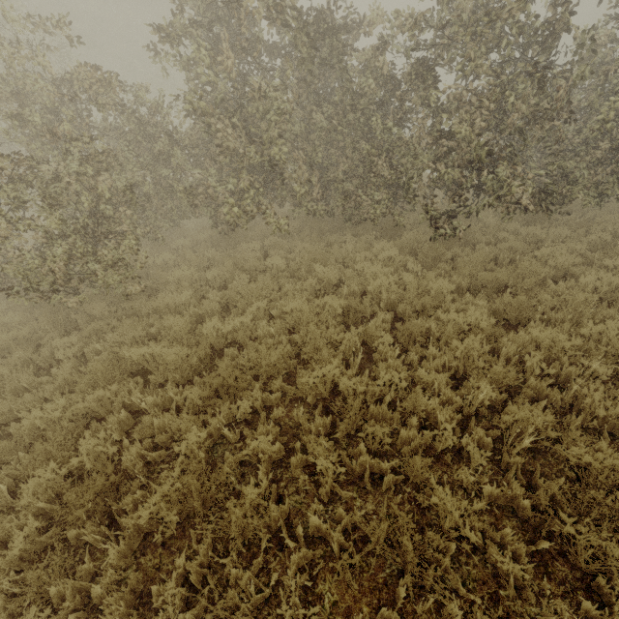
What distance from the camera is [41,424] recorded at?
14.9ft

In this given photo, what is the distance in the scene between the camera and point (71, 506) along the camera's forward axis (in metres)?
3.55

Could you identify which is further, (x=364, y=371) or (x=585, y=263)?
(x=585, y=263)

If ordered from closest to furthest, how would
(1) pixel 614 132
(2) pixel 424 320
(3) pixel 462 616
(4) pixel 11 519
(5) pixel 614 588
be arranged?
(3) pixel 462 616
(5) pixel 614 588
(4) pixel 11 519
(2) pixel 424 320
(1) pixel 614 132

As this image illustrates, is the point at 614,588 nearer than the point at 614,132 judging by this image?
Yes

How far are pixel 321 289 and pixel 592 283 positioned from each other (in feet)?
18.0

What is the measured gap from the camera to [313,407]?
486cm

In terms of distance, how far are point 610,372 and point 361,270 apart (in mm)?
4943

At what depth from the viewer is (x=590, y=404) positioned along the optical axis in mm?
4137

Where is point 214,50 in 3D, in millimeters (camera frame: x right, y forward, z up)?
(-2197, 7137, 5966)

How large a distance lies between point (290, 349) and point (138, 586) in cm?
334

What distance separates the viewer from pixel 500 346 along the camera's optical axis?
5.32 metres

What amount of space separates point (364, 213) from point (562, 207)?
16.6 feet

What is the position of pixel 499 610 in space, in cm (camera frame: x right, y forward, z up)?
(174, 283, -276)

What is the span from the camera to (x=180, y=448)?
4.02 m

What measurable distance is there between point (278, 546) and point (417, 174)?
8.33 metres

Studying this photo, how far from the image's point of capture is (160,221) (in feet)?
31.5

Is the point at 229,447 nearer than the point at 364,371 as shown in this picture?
Yes

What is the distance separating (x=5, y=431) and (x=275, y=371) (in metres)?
4.35

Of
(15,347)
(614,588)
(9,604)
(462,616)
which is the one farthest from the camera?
(15,347)

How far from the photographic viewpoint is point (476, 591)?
117 inches

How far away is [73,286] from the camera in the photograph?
22.2 ft

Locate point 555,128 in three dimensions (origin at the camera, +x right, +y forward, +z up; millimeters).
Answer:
(7506, 9438, 5530)
